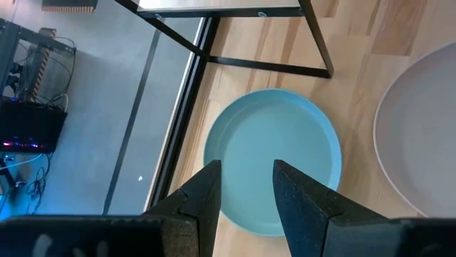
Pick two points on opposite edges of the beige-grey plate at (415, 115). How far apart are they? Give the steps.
Real span ~ 14.7 cm
Opposite edges: (414, 63), (414, 208)
Span in the image = 208 - 63 = 145 px
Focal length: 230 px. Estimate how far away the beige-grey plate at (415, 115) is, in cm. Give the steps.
Depth = focal length * real span / span in the image = 230 * 14.7 / 145 = 23.3 cm
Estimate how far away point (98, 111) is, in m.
2.091
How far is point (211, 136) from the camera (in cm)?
34.6
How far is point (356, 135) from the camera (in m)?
0.264
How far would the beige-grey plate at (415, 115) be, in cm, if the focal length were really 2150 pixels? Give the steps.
Depth = focal length * real span / span in the image = 2150 * 14.7 / 145 = 218.0 cm
